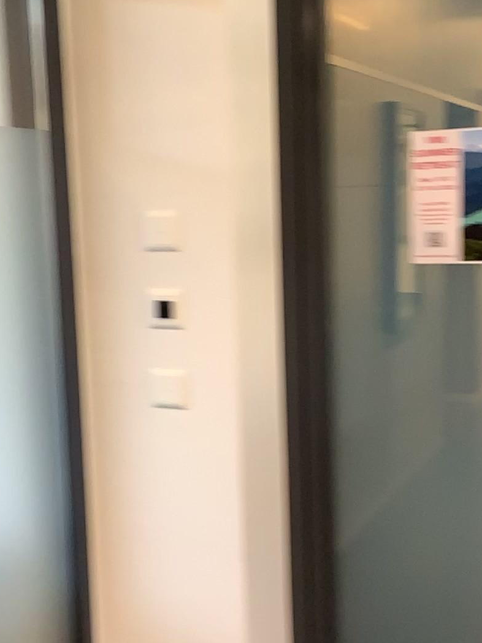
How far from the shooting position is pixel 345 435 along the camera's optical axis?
4568 millimetres

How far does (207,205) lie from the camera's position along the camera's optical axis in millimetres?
2121

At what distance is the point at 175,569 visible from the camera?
89.1 inches

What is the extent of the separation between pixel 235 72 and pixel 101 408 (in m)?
0.83

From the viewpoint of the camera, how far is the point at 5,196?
2219 mm

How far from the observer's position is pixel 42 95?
2222 millimetres

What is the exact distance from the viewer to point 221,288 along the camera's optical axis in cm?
215

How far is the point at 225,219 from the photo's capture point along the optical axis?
2.15 m

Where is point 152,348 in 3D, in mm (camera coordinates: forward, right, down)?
(2205, -199, 60)

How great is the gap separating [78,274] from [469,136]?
0.93m

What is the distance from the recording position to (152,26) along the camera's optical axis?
82.7 inches

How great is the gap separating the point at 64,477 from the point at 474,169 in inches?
46.7

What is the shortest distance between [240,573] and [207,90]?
43.4 inches

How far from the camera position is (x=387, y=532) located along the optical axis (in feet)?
14.6

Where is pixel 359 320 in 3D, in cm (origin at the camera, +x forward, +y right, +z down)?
(469, 56, 0)

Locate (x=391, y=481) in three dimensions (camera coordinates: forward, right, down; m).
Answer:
(5.00, 0.76, 0.81)
